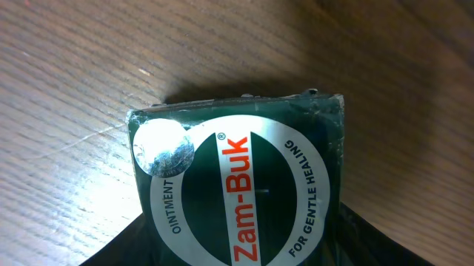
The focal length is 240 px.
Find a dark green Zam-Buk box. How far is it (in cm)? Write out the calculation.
Location: (238, 157)
Opposite edges: (137, 181), (340, 177)
Apparent span = √((340 − 137)² + (181 − 177)²) = 203 px
Physical span ≈ 5.8 cm
Distance from the camera = focal length × physical span ÷ apparent span = 240 × 5.8 ÷ 203 = 6.9 cm
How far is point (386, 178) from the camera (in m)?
0.11
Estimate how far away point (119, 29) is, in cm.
9.1
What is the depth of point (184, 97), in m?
0.10
